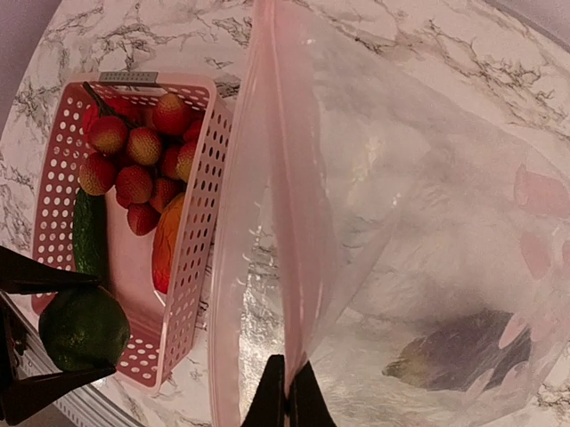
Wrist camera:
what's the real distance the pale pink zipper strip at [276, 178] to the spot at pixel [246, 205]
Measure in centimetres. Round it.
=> Straight line: 4cm.
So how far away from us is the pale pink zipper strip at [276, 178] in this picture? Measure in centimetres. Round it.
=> Looks like 30cm.
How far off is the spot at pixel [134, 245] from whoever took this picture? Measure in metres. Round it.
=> The depth is 0.33m.
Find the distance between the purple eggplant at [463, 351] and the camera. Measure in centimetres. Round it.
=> Somewhere near 25cm.
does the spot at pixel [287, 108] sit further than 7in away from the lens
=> yes
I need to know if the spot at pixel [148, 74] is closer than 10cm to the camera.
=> no
